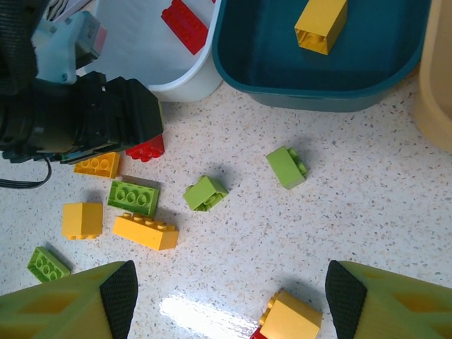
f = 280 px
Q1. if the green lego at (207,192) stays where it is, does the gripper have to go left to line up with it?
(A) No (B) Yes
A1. (B)

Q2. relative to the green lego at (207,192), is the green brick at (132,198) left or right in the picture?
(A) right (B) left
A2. (B)

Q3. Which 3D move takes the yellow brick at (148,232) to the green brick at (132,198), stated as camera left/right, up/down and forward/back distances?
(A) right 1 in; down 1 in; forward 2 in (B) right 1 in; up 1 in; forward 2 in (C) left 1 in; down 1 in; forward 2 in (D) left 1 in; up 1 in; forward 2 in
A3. (D)

